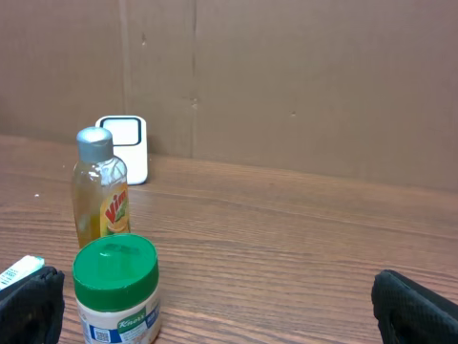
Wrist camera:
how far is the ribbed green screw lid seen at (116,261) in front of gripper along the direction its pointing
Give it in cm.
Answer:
It's 12.2 cm.
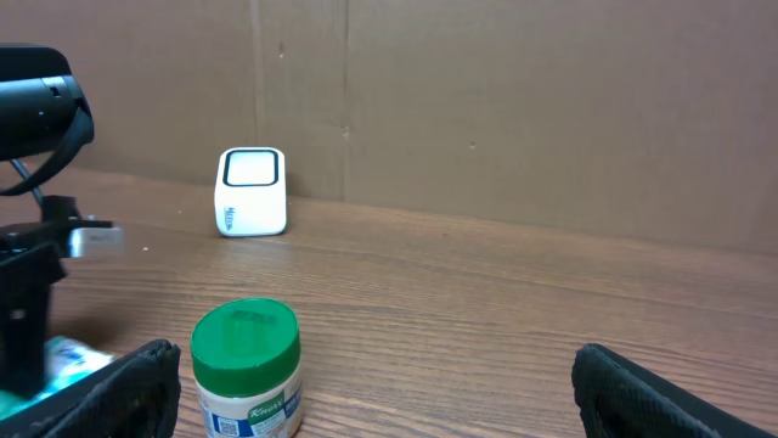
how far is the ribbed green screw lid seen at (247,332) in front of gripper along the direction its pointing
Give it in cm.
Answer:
It's 12.2 cm.
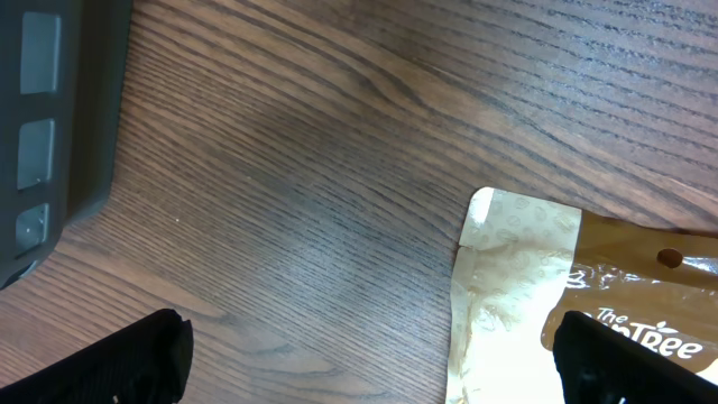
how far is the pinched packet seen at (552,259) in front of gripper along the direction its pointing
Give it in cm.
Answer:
It's 6.1 cm.
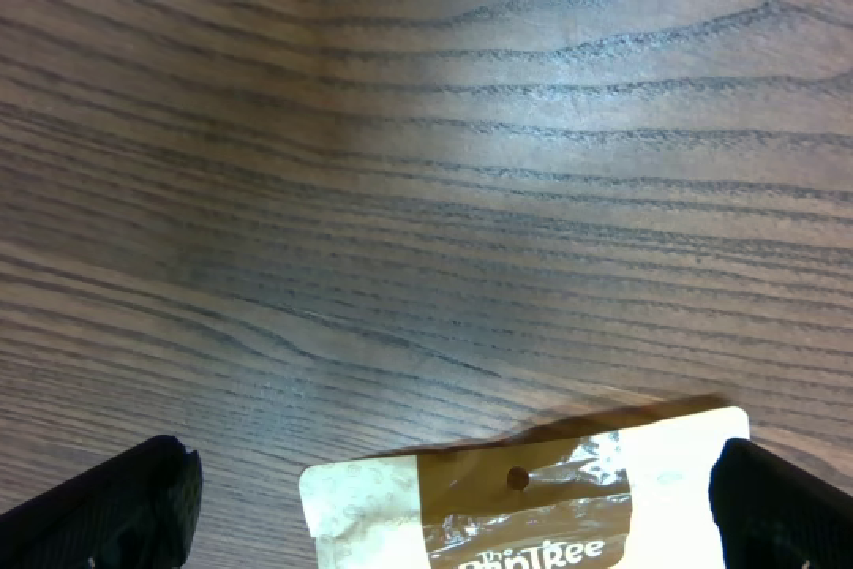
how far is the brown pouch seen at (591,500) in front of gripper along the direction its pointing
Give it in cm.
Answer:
It's 5.1 cm.
